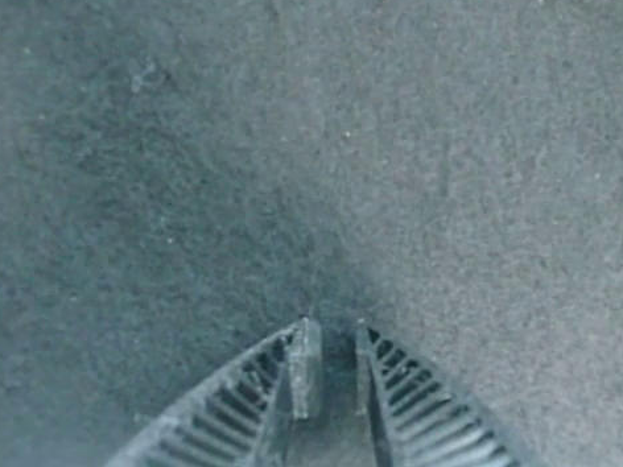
I want to know how far the point at x=64, y=160 is from the camera. In cm, please.
13.5
I want to know how far the point at x=409, y=253 is from the camera. In cm, please.
12.9
I want to know how far the point at x=9, y=199 is from the camera. In cm, please.
13.4
I want to know how far the point at x=149, y=174 is from the camera. In cm, please.
13.4
